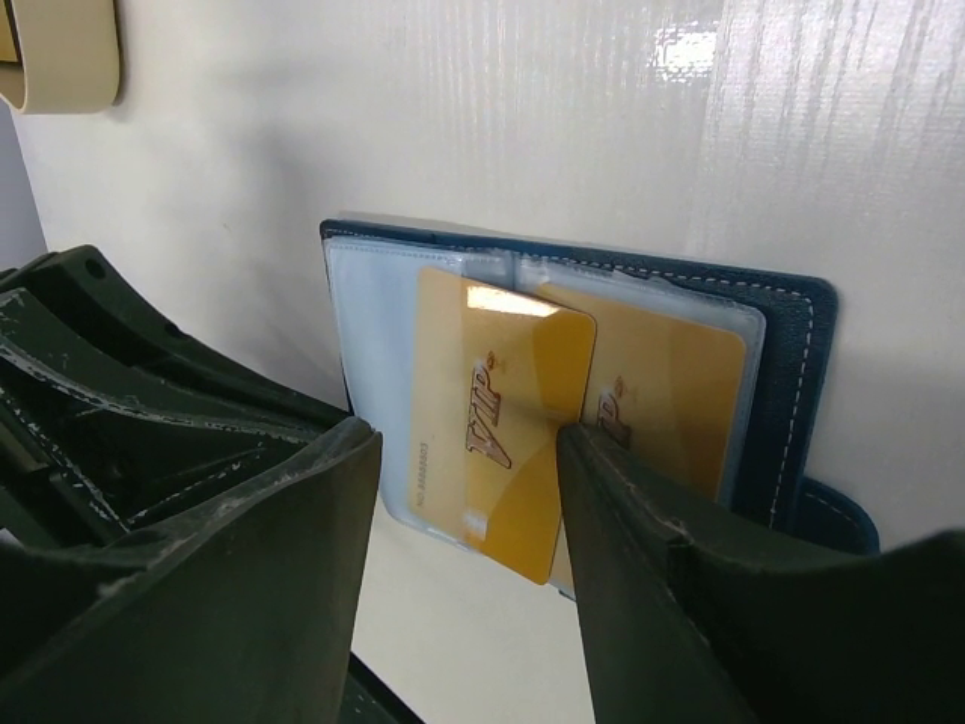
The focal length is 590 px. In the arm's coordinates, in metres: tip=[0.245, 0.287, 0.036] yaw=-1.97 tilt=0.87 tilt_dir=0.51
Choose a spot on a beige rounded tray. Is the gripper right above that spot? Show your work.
Beige rounded tray: at (68, 74)
Going straight down, the gripper lands at: (511, 409)
Error right in the image ≈ -0.260 m
Error up in the image ≈ 0.093 m
Image right, in the arm's axes = (cos(yaw), sin(yaw)) = (cos(-1.97), sin(-1.97)) = (-0.389, -0.921)
Image up, in the arm's axes = (-sin(yaw), cos(yaw)) = (0.921, -0.389)
Move = error right · image right + error up · image up = -0.260 · (-0.389, -0.921) + 0.093 · (0.921, -0.389) = (0.187, 0.203) m
New position = tip + move = (0.245, 0.287) + (0.187, 0.203) = (0.432, 0.490) m
Length of the move = √(0.187² + 0.203²) = 0.276 m
Lined up (within 0.02 m)? 0.276 ≥ 0.02, so no
